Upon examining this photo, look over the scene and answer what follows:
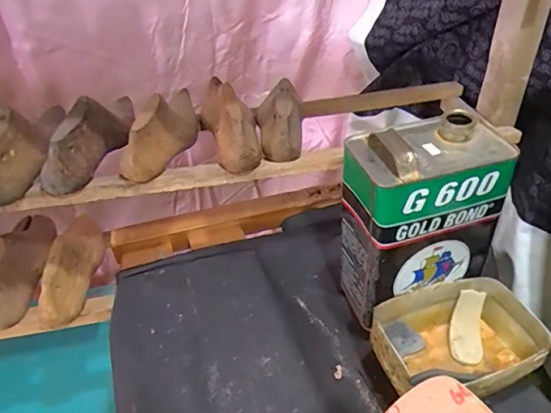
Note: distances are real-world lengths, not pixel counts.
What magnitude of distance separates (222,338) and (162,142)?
10.28 inches

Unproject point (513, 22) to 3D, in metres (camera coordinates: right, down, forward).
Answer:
(0.340, -0.263, 0.650)

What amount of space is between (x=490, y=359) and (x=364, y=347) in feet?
0.506

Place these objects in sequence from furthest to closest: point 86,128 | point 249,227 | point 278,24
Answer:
point 278,24 → point 249,227 → point 86,128

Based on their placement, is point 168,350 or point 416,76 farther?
point 416,76

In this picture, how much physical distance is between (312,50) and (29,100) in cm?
61.0

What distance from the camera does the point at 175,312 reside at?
24.73 inches

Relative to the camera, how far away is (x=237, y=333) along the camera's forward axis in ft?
1.964

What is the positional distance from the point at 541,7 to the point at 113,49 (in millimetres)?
748

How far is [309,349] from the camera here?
23.21 inches

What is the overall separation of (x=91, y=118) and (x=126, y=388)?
34.0 cm

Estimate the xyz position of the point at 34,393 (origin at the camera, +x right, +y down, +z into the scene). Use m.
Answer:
(-0.431, 0.335, 0.833)

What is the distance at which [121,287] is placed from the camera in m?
0.669

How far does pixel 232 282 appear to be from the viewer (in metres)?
0.668

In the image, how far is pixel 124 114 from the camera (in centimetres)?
73.4

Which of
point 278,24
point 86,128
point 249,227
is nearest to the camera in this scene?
point 86,128

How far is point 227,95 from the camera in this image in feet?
2.022

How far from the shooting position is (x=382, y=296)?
54.3 centimetres

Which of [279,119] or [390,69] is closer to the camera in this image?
[279,119]

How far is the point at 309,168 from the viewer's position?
0.614 metres

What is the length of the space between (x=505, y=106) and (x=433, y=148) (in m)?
0.279

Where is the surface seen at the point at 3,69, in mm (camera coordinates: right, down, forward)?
(-497, -251, 854)

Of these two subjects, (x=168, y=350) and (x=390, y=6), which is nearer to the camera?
(x=168, y=350)
